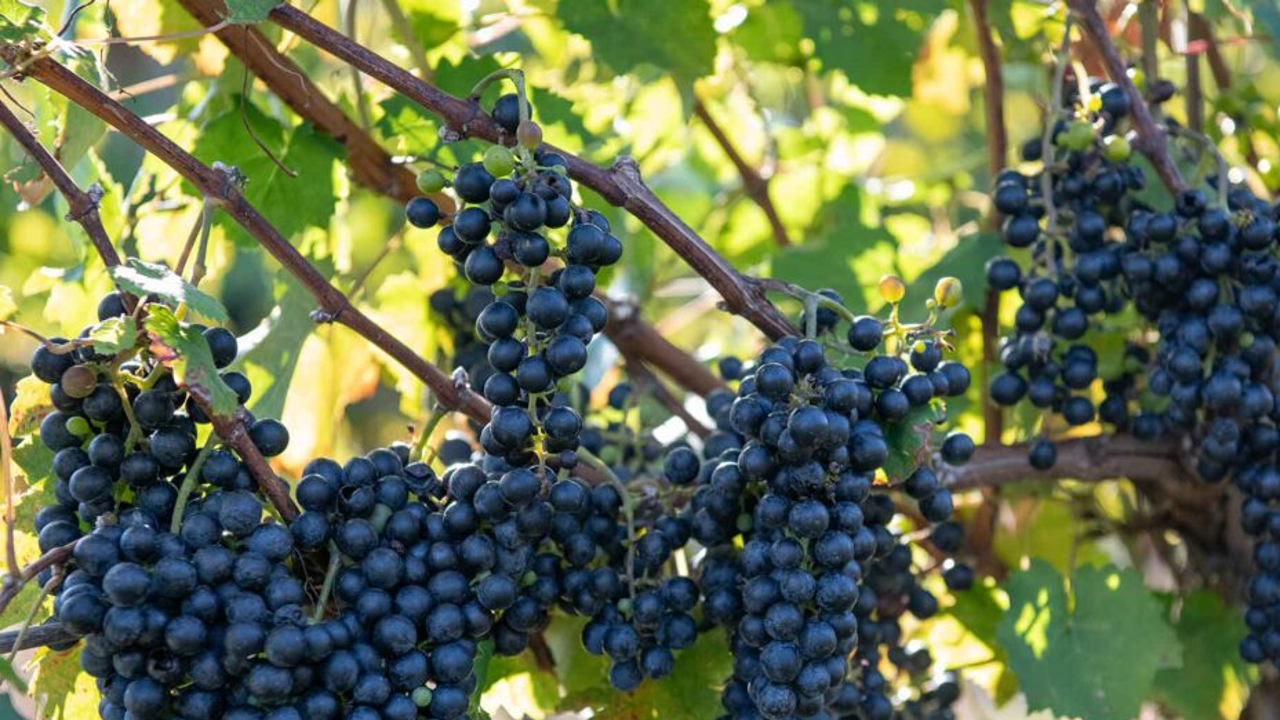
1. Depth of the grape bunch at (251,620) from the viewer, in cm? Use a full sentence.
From the lens, the grape bunch at (251,620) is about 66.0 cm away.
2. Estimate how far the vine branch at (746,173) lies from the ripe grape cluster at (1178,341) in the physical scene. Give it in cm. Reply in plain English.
Straight-line distance, the ripe grape cluster at (1178,341) to the vine branch at (746,173): 30.7 cm.
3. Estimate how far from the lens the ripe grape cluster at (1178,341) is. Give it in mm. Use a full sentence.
The ripe grape cluster at (1178,341) appears at a camera distance of 818 mm.
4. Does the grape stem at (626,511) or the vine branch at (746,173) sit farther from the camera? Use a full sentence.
Of the two, the grape stem at (626,511) and the vine branch at (746,173), the farther is the vine branch.
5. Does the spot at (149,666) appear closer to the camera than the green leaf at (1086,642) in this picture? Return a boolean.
True
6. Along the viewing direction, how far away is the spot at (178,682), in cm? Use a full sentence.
The camera sees the spot at (178,682) at a depth of 66.4 cm.
